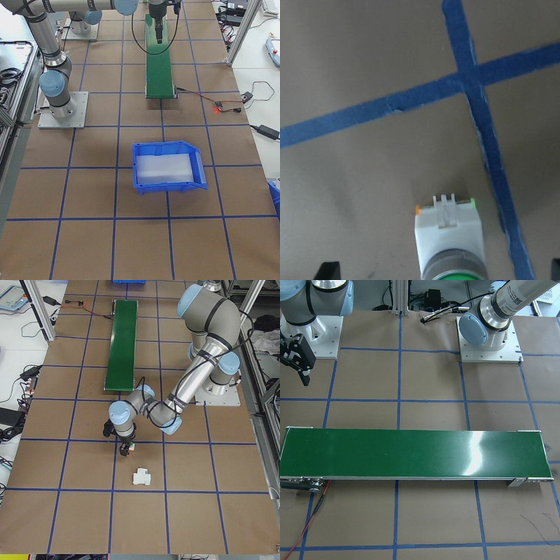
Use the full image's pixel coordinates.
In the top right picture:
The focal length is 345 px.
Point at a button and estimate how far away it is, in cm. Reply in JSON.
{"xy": [449, 259], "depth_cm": 13.4}
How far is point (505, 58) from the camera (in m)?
0.164
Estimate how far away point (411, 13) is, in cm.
15.9
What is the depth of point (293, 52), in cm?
16.3
